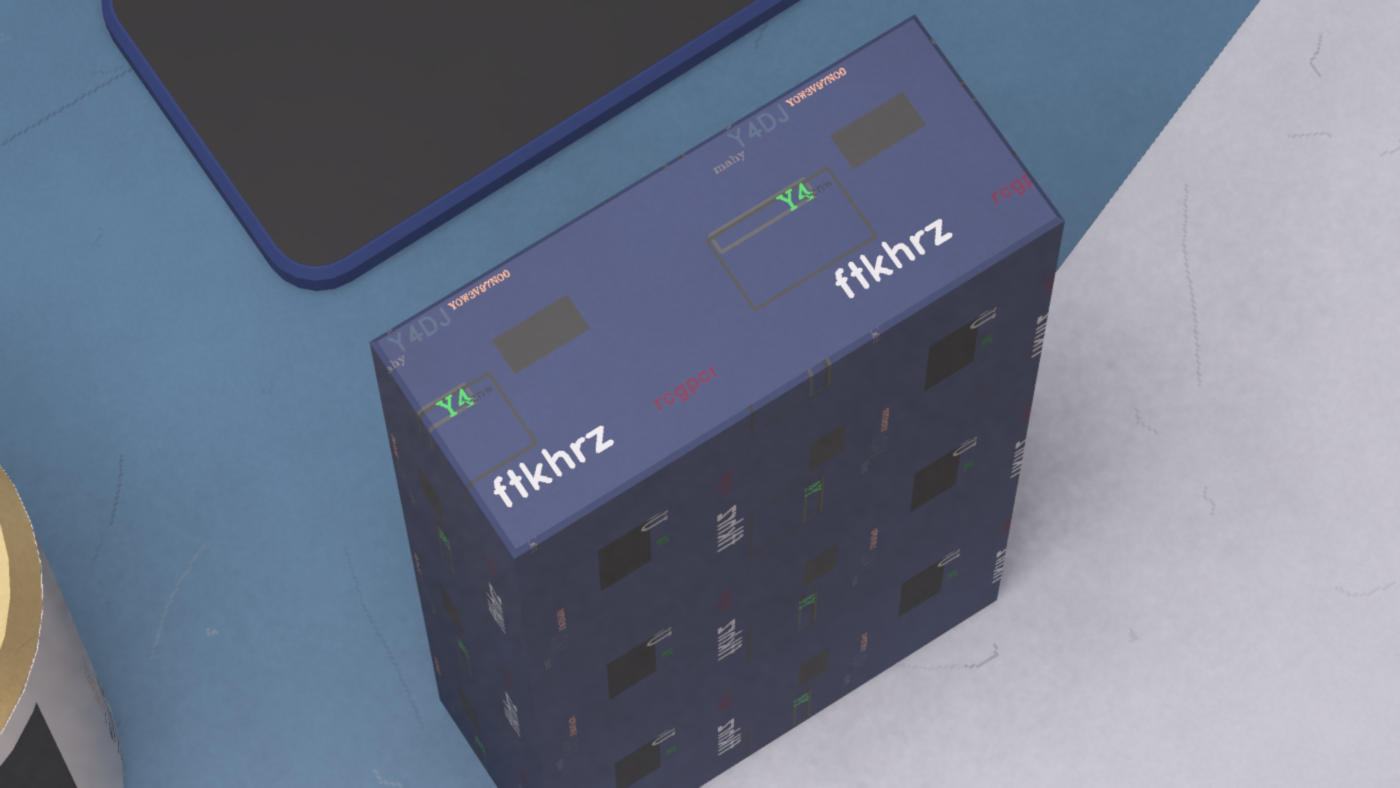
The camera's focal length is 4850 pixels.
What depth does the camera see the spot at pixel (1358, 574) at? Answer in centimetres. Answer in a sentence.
The spot at pixel (1358, 574) appears at a camera distance of 81.4 cm.

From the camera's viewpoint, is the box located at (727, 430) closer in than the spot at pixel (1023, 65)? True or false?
true

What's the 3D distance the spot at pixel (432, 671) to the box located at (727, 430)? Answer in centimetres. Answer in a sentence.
The estimated distance from the box located at (727, 430) to the spot at pixel (432, 671) is 17.8 cm.

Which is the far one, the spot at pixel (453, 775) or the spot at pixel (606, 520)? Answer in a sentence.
Comparing how far the spot at pixel (453, 775) and the spot at pixel (606, 520) are from the camera, the farther is the spot at pixel (453, 775).

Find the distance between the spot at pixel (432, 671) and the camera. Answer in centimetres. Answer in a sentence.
From the lens, the spot at pixel (432, 671) is about 80.9 cm away.

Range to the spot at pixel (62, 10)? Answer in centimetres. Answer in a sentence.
The distance between the lens and the spot at pixel (62, 10) is 85.0 cm.

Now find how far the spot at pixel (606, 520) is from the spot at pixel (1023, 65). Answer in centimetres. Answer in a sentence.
Between the spot at pixel (1023, 65) and the spot at pixel (606, 520), the distance is 22.5 cm.

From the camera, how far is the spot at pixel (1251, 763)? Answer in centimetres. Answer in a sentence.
The z-distance from the camera to the spot at pixel (1251, 763) is 80.3 cm.

